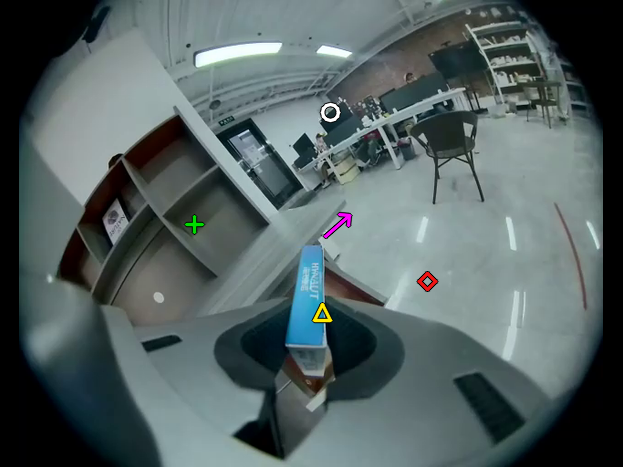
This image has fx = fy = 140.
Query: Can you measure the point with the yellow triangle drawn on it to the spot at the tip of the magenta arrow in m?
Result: I get 1.7 m.
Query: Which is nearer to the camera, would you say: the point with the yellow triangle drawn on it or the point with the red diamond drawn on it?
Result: Closer: the point with the yellow triangle drawn on it
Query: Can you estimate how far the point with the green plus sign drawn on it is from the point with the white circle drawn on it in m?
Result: Roughly 2.4 m.
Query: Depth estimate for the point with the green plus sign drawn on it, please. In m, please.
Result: Roughly 0.4 m from the viewpoint.
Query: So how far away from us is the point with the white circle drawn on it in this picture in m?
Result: Close to 1.8 m.
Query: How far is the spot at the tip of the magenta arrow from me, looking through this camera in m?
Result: Looks like 1.7 m.
